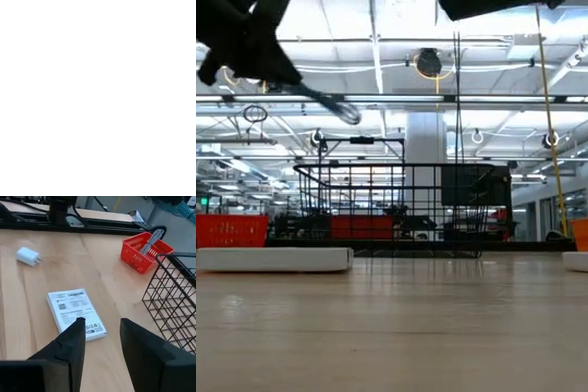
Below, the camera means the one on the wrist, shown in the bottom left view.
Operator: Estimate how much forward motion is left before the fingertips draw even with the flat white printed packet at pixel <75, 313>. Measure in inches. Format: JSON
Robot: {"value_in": 8.3}
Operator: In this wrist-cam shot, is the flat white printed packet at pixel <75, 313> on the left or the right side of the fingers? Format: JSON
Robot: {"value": "left"}
